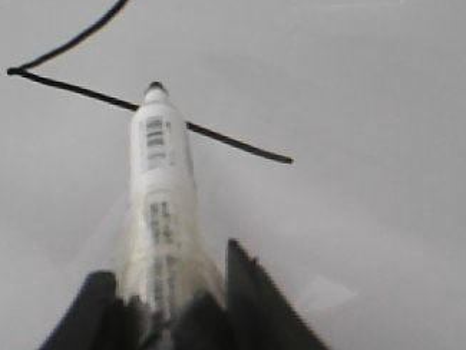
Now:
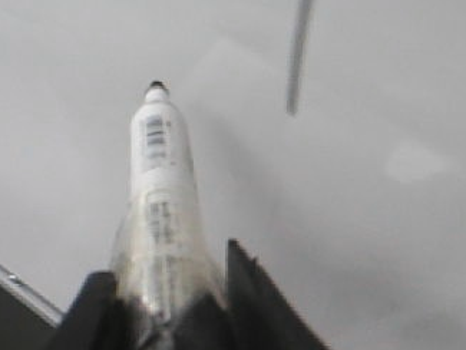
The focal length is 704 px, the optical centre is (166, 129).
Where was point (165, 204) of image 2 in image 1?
moved
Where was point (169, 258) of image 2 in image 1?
moved
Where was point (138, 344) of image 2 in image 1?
on the gripper
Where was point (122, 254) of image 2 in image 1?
moved
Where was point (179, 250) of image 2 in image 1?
moved
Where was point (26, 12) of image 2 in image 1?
out of view
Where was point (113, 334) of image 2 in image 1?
on the gripper
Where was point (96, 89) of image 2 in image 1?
out of view
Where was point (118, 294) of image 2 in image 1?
on the gripper
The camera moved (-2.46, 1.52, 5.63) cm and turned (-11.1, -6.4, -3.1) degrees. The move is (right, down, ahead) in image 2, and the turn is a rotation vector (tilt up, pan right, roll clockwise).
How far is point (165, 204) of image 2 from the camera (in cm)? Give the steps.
In image 1: it moved, so can't triangulate
Depth by eye: about 13.7 cm
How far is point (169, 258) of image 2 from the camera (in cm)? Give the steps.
In image 1: it moved, so can't triangulate
Depth by eye: about 11.8 cm
